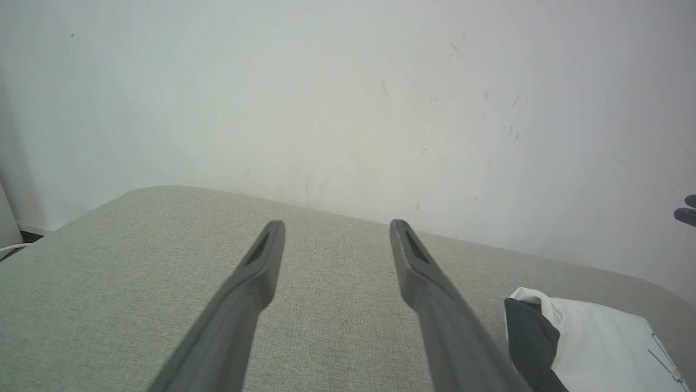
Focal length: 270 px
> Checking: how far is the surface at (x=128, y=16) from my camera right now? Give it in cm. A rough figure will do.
~49 centimetres
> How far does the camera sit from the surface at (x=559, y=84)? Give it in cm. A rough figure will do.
~50 centimetres
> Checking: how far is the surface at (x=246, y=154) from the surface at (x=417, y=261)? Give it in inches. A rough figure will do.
~23 inches
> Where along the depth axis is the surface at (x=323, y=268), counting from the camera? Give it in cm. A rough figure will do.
~32 centimetres
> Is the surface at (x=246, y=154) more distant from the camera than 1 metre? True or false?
false
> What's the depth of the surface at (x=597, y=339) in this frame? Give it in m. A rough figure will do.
~0.22 metres
